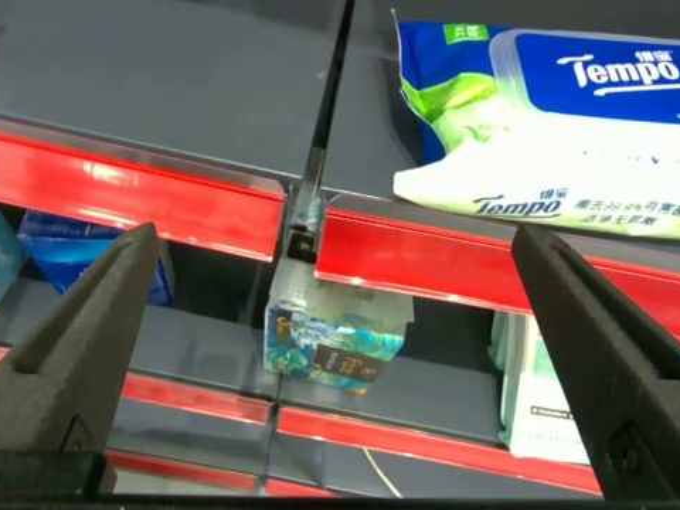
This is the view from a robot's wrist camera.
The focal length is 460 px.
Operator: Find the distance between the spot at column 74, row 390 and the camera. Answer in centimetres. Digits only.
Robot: 7.4
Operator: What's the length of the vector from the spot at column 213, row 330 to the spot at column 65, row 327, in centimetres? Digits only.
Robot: 55.6
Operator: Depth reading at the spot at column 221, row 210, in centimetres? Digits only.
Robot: 24.3
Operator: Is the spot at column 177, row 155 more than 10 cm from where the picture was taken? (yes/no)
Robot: Yes
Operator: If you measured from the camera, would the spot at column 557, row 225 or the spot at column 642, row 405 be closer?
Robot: spot at column 642, row 405
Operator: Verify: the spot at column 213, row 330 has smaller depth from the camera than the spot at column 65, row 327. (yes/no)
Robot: No
